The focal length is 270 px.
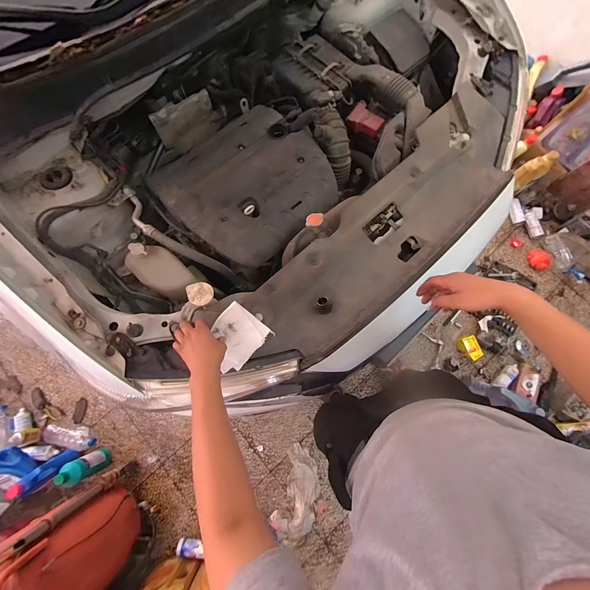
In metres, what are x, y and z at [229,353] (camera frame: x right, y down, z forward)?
(-0.149, 0.135, 0.610)

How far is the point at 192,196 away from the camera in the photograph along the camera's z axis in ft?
2.407

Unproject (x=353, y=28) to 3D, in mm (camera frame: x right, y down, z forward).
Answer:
(195, -889, 890)

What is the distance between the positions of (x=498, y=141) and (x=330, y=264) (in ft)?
2.072

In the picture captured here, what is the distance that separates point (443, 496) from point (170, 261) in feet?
2.432

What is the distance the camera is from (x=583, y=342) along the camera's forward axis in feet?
1.203

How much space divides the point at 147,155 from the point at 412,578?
1270 millimetres

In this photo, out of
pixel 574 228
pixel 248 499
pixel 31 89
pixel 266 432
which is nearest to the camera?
pixel 248 499

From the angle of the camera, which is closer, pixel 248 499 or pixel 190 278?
pixel 248 499

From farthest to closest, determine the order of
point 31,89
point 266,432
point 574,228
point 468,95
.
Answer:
point 574,228
point 266,432
point 468,95
point 31,89

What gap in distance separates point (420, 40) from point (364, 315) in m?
1.001

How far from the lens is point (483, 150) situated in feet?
2.521

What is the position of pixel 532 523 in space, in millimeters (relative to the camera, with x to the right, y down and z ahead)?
(188, 182, 211)

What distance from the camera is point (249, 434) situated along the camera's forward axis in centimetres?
133.6

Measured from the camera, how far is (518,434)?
0.315 m

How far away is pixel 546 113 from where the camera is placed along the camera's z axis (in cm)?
147.4

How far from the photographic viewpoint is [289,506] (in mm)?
1242

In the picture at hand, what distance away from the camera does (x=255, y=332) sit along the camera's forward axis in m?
0.632

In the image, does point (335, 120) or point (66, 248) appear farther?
point (335, 120)

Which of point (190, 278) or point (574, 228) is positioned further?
point (574, 228)

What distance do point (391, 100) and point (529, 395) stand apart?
5.009ft

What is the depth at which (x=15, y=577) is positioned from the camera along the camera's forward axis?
709mm

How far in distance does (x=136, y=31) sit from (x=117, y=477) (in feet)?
5.050
